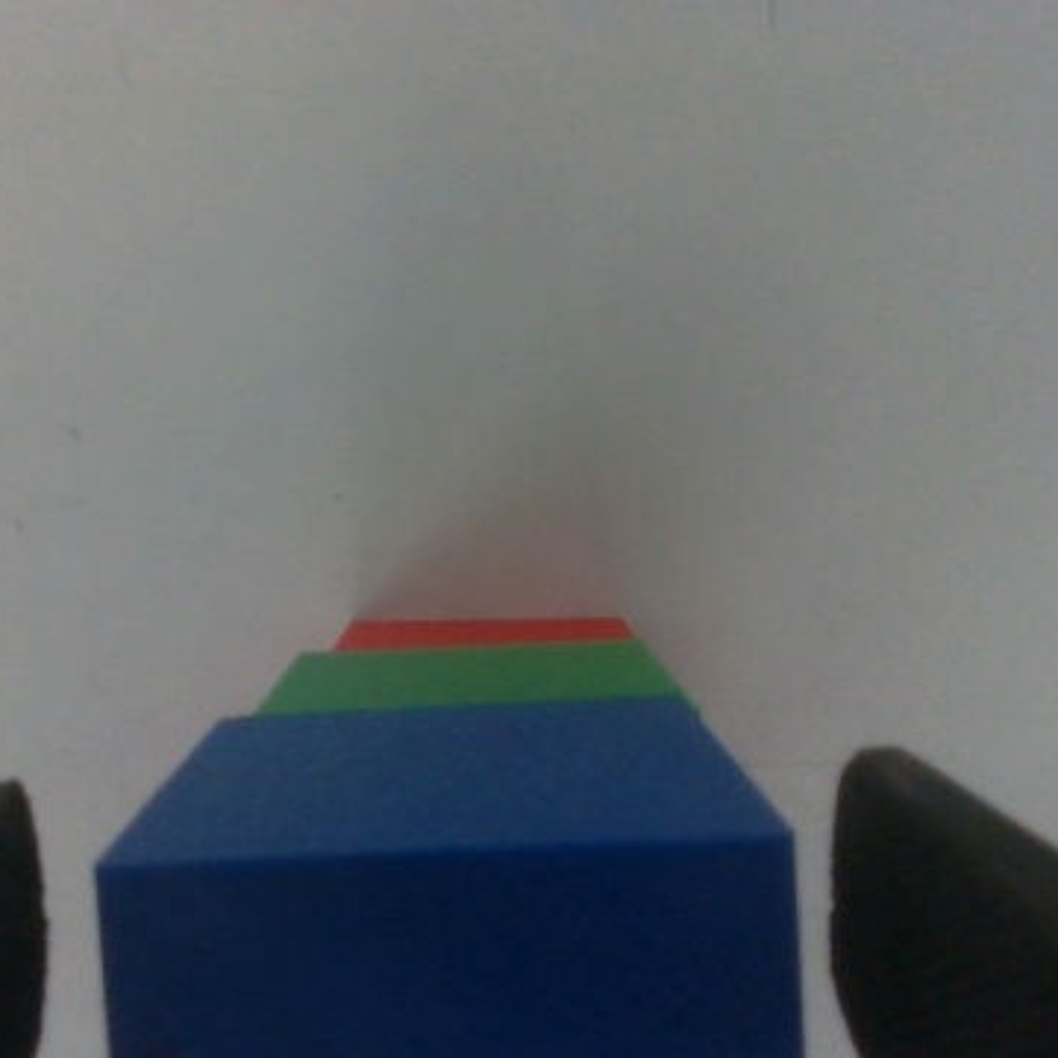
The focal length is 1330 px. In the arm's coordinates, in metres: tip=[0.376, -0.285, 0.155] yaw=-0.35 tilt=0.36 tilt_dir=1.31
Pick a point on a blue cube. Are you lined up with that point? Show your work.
Blue cube: pixel (451, 880)
Where the gripper would land: (461, 853)
Offset right in the picture ≈ -0.002 m
Offset up in the picture ≈ -0.002 m
Picture right, in the arm's axes = (cos(yaw), sin(yaw)) = (cos(-0.35), sin(-0.35)) = (0.939, -0.343)
Picture up, in the arm's axes = (-sin(yaw), cos(yaw)) = (0.343, 0.939)
Move = offset right × picture right + offset up × picture up = -0.002 × (0.939, -0.343) + (-0.002) × (0.343, 0.939) = (-0.003, -0.001) m
Target = tip + move = (0.376, -0.285) + (-0.003, -0.001) = (0.373, -0.286) m
Length of the move = √((-0.003)² + (-0.001)²) = 0.003 m
Lined up (within 0.02 m)? 0.003 < 0.02, so yes
